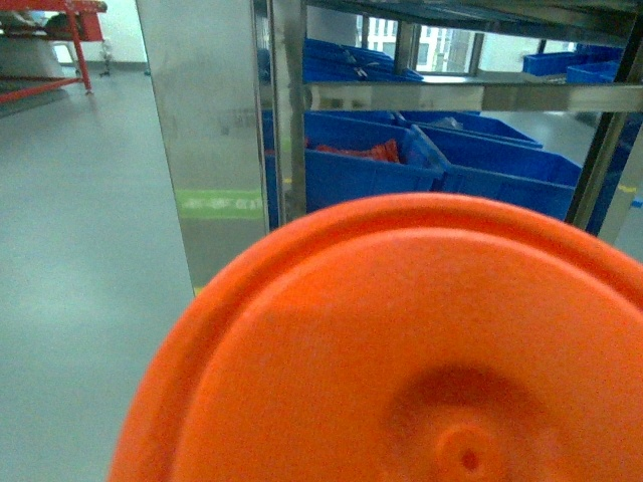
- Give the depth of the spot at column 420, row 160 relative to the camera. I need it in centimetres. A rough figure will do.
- 96 cm or so.
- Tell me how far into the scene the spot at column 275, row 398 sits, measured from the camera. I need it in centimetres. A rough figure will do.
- About 7 cm.
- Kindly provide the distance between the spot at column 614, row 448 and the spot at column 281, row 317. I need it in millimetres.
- That's roughly 63 mm.
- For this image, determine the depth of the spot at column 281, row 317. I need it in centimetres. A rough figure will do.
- That's 8 cm.
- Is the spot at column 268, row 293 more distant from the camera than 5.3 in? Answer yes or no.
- no
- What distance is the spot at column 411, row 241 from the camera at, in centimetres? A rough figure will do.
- 8 cm.
